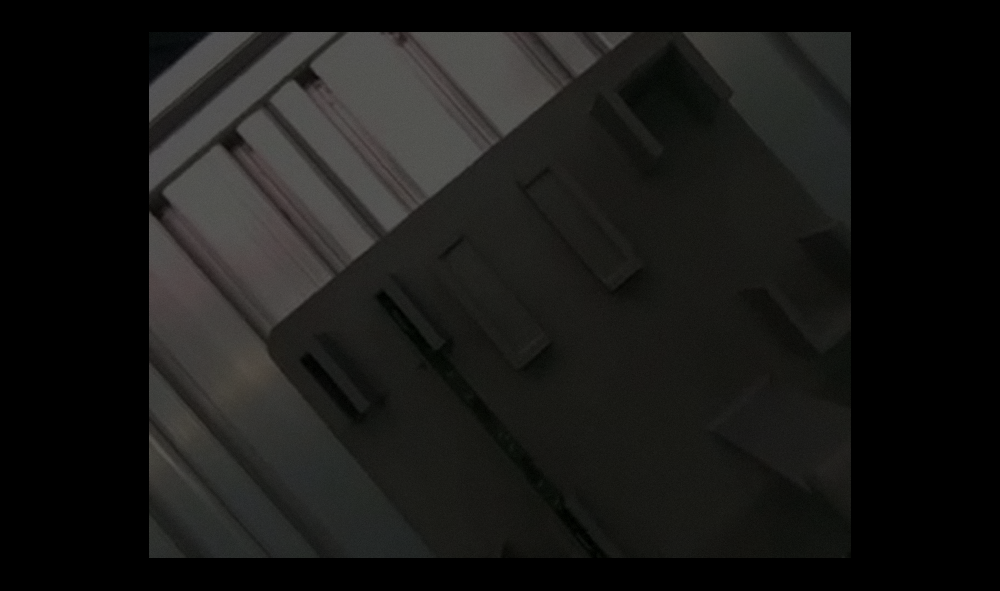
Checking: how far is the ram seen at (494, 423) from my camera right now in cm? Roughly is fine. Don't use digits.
Thirty-five centimetres
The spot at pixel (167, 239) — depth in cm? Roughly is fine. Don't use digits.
Thirty-six centimetres
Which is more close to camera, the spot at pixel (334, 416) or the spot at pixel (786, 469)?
The spot at pixel (786, 469)
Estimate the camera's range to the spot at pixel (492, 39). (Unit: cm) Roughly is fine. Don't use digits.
Thirty-six centimetres
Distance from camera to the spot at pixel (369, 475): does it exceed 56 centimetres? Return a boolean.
False
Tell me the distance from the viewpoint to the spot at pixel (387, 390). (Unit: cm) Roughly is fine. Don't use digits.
Thirty-five centimetres
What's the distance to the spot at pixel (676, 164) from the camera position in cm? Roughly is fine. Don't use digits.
Thirty-five centimetres
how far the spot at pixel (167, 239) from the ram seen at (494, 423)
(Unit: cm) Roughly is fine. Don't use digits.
Fifteen centimetres
